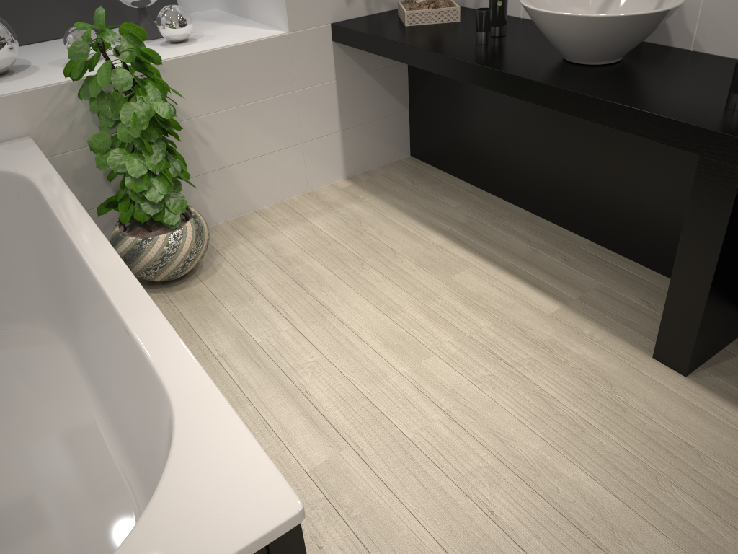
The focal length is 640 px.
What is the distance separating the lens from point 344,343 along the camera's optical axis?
240 cm

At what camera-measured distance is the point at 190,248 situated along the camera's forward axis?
8.83ft

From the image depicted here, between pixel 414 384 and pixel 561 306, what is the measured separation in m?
0.72

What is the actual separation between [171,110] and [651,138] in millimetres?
1740

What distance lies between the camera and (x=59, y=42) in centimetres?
315

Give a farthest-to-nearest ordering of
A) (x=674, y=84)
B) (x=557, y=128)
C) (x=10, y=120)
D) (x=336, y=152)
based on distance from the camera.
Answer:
(x=336, y=152) > (x=557, y=128) > (x=10, y=120) > (x=674, y=84)

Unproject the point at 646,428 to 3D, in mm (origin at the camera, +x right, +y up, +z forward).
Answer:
(857, -533, 1970)

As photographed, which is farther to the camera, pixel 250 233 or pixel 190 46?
pixel 250 233

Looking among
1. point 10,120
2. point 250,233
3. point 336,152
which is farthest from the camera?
point 336,152

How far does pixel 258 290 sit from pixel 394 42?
1226mm

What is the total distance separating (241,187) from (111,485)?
1719mm

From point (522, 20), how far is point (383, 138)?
102cm

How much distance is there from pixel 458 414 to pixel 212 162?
5.75 ft

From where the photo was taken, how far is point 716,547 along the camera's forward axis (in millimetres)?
1633

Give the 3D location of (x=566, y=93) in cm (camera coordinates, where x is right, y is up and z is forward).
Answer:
(66, 54, 213)

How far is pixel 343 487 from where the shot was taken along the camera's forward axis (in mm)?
1855

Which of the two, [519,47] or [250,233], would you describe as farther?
[250,233]

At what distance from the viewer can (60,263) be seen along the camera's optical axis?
215cm

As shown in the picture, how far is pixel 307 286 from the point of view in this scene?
8.96 ft

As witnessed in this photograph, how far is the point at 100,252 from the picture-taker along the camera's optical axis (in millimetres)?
1740

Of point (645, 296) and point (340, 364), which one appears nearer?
point (340, 364)

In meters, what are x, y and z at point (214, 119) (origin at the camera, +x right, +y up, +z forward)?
(-0.73, 0.64, 3.01)

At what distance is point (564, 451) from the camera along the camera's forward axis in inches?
75.4
